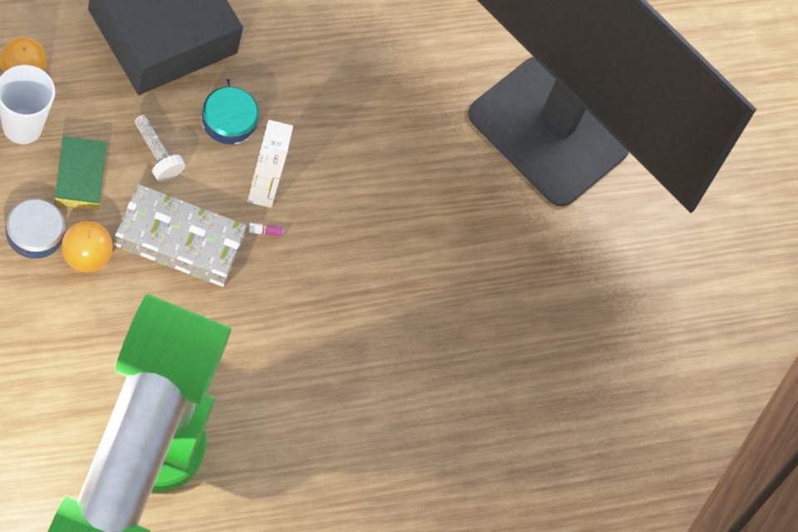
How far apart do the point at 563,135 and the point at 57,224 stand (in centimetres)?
79.5

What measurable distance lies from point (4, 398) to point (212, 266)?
359 mm

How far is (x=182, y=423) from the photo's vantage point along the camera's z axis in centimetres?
363.2

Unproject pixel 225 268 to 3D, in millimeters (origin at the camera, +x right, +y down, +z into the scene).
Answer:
(-253, 4, 3922)

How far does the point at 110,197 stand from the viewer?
3981mm

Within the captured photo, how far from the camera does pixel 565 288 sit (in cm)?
404.3

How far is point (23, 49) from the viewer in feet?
13.068

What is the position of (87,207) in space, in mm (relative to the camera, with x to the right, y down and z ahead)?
(-459, -86, 3960)

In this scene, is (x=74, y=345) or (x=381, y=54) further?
(x=381, y=54)

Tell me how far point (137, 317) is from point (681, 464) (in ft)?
3.187

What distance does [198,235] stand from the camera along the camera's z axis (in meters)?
3.937

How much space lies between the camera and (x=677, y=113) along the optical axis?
3826mm

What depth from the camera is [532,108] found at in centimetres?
415.1

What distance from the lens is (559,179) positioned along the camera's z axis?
13.477 feet

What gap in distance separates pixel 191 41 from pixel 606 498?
91.8 centimetres

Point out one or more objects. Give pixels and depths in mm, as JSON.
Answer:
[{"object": "box", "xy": [179, 235], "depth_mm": 3932}, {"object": "monitor", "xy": [608, 99], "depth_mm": 3946}]
